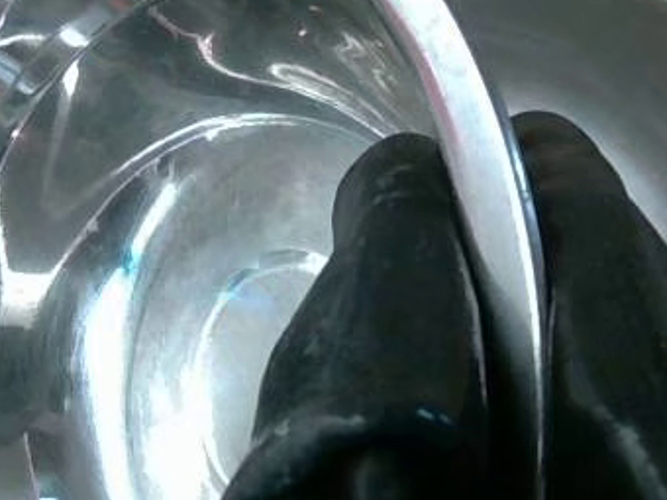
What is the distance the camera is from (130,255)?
0.16m

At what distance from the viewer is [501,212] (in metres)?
0.06

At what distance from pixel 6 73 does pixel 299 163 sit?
50 millimetres

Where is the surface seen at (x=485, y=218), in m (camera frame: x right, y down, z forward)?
(0.012, -0.003, 0.063)

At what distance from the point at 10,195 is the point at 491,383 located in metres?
0.12

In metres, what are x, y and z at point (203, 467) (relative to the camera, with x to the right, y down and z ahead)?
(-0.023, 0.039, 0.148)

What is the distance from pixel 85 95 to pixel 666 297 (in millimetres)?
115

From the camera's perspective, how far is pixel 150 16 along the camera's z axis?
130 mm

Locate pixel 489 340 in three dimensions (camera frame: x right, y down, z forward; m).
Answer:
(0.012, 0.007, 0.061)

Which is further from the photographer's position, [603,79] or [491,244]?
[603,79]

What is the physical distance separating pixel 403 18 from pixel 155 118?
0.274 feet

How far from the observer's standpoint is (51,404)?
0.16 metres

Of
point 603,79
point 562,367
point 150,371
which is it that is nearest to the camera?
point 562,367

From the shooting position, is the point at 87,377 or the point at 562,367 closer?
the point at 562,367

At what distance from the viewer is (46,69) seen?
0.14 m

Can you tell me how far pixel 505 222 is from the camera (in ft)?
0.20

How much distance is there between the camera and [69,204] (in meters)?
0.16

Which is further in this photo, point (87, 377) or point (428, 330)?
point (87, 377)

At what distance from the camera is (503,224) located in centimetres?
6.2

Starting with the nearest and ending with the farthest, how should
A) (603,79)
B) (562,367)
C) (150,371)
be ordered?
(562,367) < (603,79) < (150,371)

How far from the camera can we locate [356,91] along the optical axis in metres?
0.13

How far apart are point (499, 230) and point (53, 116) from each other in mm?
107

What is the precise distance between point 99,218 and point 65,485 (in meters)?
0.05
